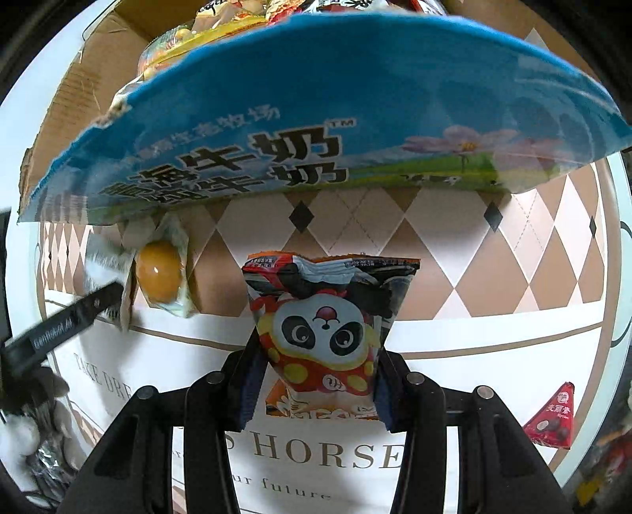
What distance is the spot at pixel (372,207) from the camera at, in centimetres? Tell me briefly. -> It's roughly 14 centimeters from the lens.
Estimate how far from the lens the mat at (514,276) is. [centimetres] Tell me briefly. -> That's 13 centimeters.
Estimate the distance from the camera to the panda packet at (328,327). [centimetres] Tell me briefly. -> Roughly 9 centimeters.
